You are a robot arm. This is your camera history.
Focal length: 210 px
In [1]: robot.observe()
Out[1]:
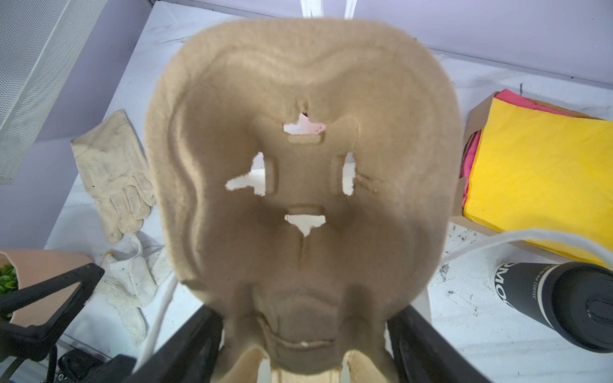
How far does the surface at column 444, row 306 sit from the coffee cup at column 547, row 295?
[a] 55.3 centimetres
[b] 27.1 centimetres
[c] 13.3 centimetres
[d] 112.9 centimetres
c
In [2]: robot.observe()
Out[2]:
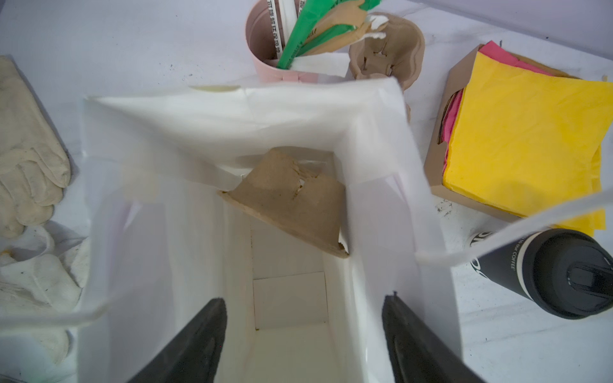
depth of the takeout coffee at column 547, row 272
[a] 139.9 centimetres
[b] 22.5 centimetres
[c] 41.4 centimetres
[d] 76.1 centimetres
b
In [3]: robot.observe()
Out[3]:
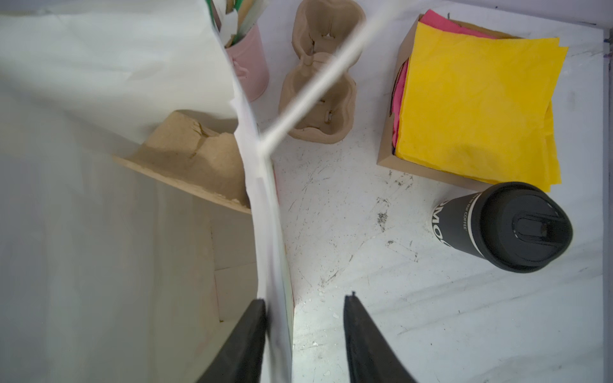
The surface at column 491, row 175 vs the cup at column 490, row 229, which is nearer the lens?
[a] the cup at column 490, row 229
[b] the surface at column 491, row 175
a
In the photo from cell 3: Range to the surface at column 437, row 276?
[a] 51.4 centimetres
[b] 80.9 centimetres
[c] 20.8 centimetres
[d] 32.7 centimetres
d
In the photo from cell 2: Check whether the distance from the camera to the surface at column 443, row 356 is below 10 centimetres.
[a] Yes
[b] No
a
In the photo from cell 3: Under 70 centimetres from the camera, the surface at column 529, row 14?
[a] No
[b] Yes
b
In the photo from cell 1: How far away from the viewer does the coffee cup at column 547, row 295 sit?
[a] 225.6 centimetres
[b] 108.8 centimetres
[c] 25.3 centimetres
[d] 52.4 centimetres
c
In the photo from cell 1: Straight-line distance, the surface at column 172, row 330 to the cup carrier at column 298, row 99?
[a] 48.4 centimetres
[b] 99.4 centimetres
a
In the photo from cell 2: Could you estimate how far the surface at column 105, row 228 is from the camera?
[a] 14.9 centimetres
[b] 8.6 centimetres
b
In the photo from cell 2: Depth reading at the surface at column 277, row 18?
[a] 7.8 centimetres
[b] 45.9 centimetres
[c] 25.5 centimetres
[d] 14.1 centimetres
c
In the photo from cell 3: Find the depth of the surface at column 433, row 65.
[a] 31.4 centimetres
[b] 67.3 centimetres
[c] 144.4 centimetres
a
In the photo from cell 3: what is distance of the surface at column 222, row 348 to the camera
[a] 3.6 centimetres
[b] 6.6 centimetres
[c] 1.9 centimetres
b
